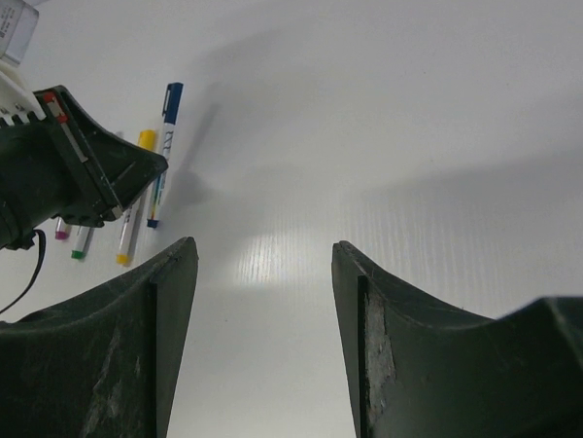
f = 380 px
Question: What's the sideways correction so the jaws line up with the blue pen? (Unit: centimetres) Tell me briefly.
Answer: Something like 10cm left.

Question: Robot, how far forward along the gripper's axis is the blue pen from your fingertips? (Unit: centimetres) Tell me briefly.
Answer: 24cm ahead.

